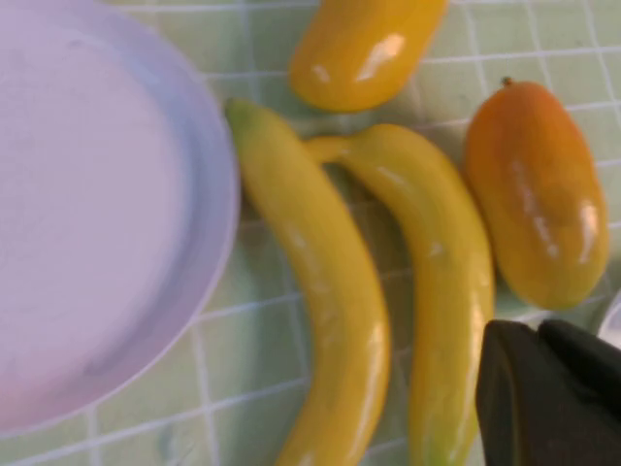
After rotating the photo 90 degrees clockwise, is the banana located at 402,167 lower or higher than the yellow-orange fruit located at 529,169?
higher
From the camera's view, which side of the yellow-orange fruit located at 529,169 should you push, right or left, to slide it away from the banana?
left
